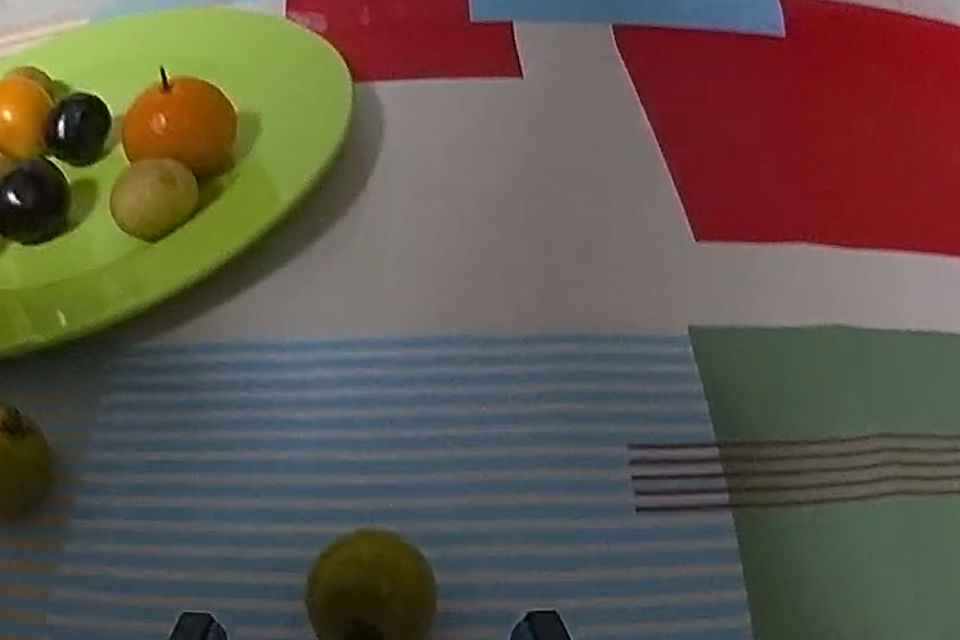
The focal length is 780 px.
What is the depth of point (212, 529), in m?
0.18
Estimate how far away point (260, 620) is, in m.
0.17
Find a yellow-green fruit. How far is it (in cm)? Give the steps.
Location: (367, 582)
Endpoints: (305, 596), (436, 596)
Apparent span = 436 − 305 = 131 px
Real span ≈ 2.6 cm
Depth = focal length × real span ÷ apparent span = 780 × 2.6 ÷ 131 = 15.5 cm
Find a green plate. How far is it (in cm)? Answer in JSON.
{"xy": [24, 299], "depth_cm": 22.7}
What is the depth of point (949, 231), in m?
0.23
